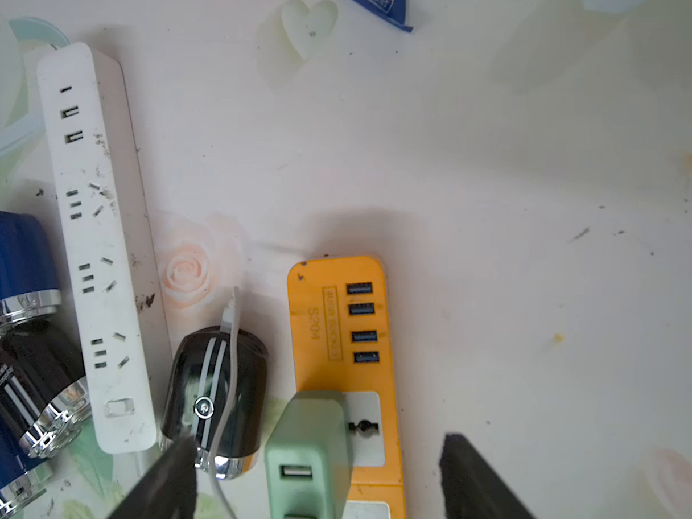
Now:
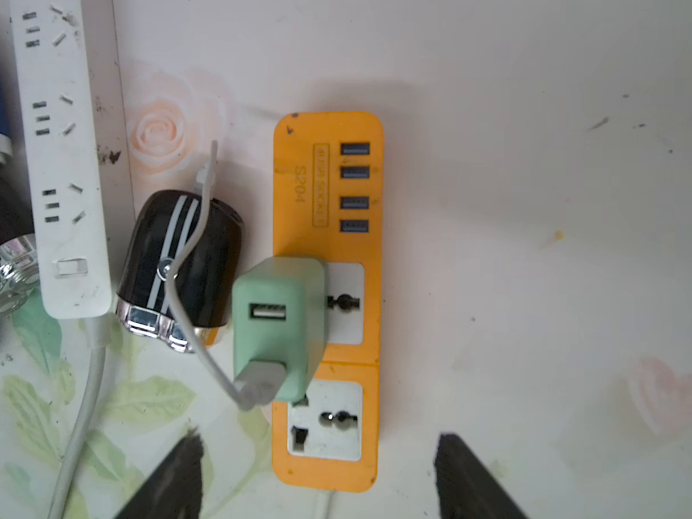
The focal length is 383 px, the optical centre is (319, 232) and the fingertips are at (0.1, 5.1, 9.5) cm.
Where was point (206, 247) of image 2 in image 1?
[237, 381]
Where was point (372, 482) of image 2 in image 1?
out of view
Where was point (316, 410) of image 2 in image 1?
out of view
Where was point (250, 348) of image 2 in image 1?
[283, 504]
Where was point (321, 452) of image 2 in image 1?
out of view
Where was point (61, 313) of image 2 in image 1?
[113, 449]
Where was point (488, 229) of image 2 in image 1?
[491, 339]
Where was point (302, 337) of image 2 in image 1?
[327, 490]
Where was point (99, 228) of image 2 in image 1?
[142, 370]
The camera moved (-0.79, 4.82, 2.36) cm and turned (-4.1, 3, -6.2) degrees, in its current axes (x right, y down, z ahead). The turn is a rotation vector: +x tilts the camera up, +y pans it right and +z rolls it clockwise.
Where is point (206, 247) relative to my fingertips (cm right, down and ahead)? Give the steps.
Same point in image 1: (237, 381)
Lens distortion: small, but non-square pixels can throw off triangulation
Depth ≈ 18.2 cm
Right of the camera = (x - centre x) * depth / focal length = (206 - 319) * 18.2 / 383 = -5.4 cm
Down from the camera = (y - centre y) * depth / focal length = (247 - 232) * 18.2 / 383 = 0.7 cm
From the fingertips = (right, down, depth) - fingertips = (-5.4, 0.7, 18.2) - (0.1, 5.1, 9.5) = (-5.5, -4.4, 8.7) cm
Would closing now pinch that exact spot? no
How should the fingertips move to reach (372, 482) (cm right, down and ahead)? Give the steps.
Same point in image 1: out of view, so can't triangulate
Depth ≈ 17.5 cm
Right of the camera ≈ 2.4 cm
Down from the camera ≈ 10.6 cm
From the fingertips = (right, down, depth) - fingertips = (2.4, 10.6, 17.5) - (0.1, 5.1, 9.5) = (2.3, 5.5, 8.0) cm
Would closing now pinch that exact spot? no
